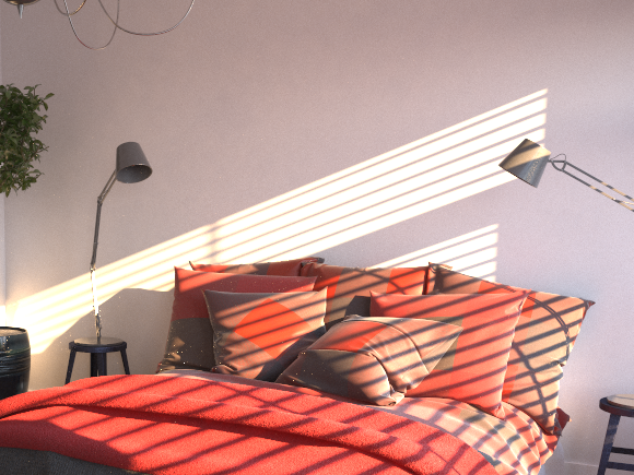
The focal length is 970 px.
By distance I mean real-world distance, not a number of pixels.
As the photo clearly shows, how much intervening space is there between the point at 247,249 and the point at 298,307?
877 mm

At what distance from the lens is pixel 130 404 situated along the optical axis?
11.0 ft

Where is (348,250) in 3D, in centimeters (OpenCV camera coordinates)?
(16, 7, 517)

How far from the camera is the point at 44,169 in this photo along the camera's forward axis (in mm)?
5896

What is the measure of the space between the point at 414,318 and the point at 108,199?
221 cm

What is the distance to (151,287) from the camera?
5639 millimetres

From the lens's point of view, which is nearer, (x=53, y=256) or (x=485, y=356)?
(x=485, y=356)

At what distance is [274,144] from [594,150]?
5.36ft

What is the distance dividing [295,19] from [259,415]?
2693 mm

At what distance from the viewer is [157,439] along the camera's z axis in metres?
3.25

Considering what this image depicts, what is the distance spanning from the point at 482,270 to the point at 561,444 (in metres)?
0.93

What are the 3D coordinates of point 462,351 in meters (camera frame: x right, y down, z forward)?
(0.62, 0.49, 4.19)

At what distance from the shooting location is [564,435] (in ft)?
15.7

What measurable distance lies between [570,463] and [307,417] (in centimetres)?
212

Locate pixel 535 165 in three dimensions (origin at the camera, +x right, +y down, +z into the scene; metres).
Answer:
(0.91, -0.30, 4.22)

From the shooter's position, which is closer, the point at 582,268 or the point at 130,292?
the point at 582,268

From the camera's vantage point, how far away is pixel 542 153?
13.9 feet

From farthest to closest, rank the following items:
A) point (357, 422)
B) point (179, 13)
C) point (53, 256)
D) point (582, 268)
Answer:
point (53, 256) > point (179, 13) > point (582, 268) > point (357, 422)

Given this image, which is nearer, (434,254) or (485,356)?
(485,356)

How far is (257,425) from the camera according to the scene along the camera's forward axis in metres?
3.19

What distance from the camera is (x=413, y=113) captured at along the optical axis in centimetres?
502

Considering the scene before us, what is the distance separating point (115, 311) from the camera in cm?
574

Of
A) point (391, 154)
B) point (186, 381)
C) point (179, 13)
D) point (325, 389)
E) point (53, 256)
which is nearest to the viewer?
point (186, 381)
